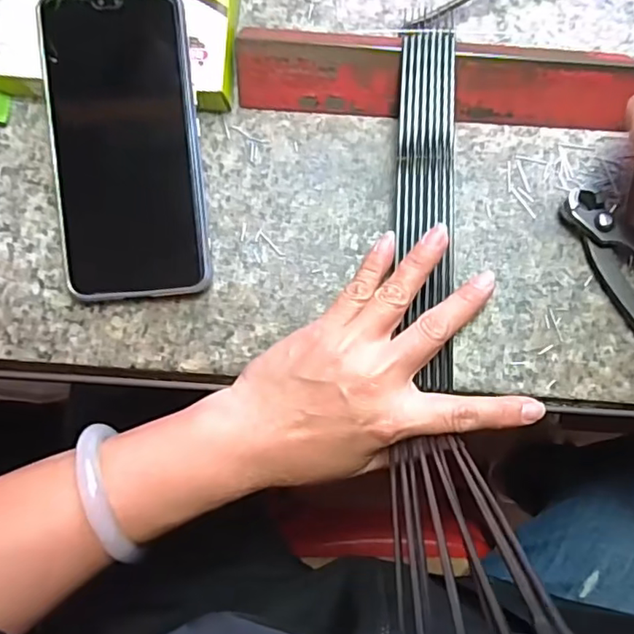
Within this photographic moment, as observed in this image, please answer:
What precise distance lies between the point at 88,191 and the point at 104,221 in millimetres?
17

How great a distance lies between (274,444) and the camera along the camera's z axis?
0.28 m

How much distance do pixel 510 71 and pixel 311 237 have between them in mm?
147

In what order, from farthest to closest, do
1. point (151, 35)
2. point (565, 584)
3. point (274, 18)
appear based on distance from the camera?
point (565, 584)
point (274, 18)
point (151, 35)

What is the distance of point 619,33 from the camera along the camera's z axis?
0.35 m

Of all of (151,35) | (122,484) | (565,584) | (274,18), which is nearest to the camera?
(122,484)

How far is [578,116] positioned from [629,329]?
0.13m

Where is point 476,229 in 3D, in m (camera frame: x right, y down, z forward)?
(0.094, -0.050, 0.326)

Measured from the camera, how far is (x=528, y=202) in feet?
1.08

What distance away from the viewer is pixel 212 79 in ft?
1.08

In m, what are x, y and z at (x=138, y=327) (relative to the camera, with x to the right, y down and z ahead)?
(-0.094, 0.007, 0.326)

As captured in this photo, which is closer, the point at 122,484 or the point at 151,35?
the point at 122,484

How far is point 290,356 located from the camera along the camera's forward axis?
0.29m

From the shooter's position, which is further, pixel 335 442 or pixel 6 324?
pixel 6 324

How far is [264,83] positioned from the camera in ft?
1.11

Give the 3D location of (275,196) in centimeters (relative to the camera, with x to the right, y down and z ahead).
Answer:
(-2.1, -6.8, 33.7)

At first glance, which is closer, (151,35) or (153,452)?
(153,452)

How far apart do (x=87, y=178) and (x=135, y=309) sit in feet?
0.23

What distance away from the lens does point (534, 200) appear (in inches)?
12.92

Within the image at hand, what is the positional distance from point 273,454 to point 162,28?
0.744 feet

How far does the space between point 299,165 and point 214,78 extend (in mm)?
63

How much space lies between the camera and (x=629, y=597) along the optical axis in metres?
0.40

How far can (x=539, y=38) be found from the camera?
0.35m
